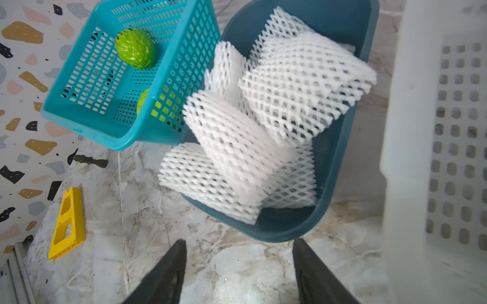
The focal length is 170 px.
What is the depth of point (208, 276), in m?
0.21
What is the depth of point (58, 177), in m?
0.50
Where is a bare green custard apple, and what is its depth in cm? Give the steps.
Position in the image: (134, 44)
Edges: (119, 56), (152, 41)
Span in the image = √((152 − 119)² + (56 − 41)²) = 36 px
True span ≈ 7.1 cm
Depth = focal length × true span ÷ span in the image = 170 × 7.1 ÷ 36 = 33.5 cm
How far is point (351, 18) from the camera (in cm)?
18.0
